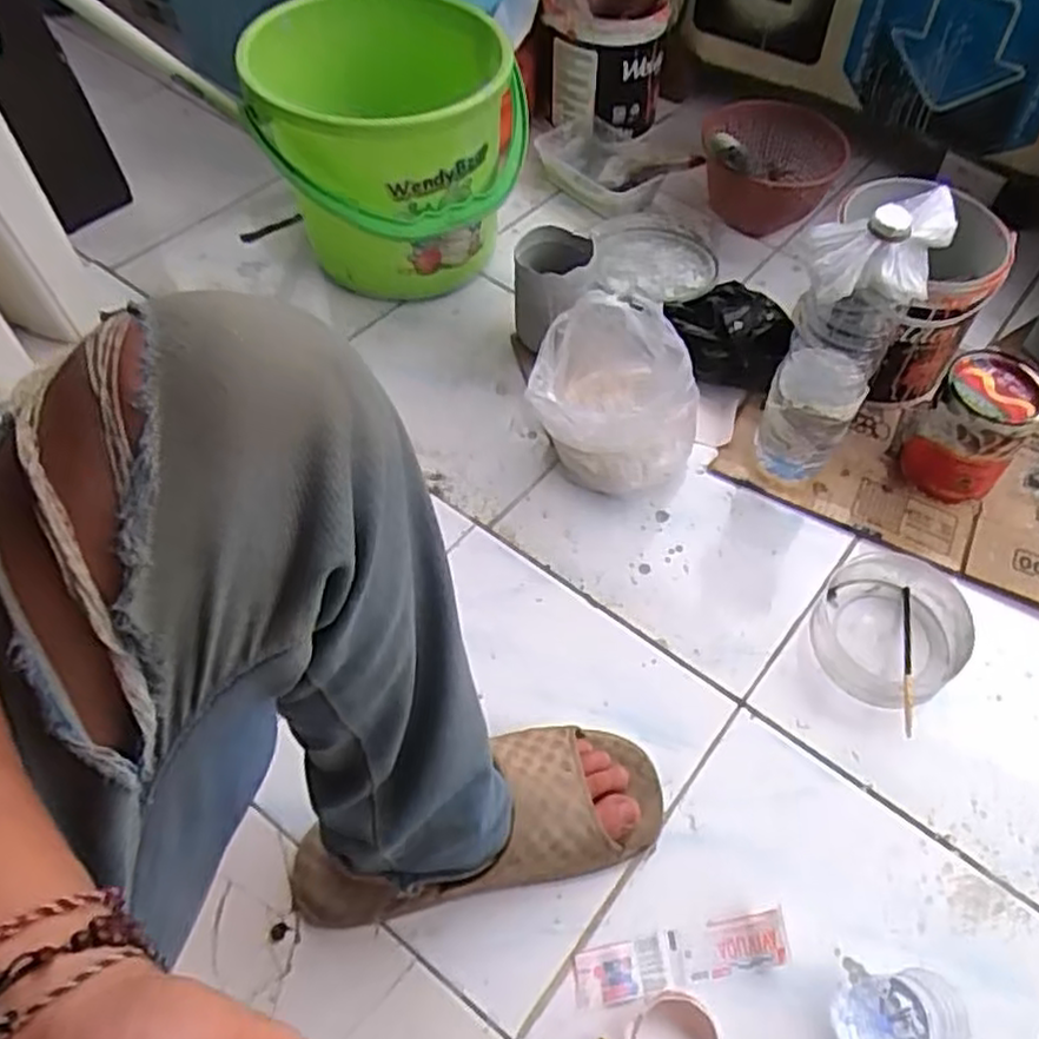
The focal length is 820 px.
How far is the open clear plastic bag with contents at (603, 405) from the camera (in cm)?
81.4
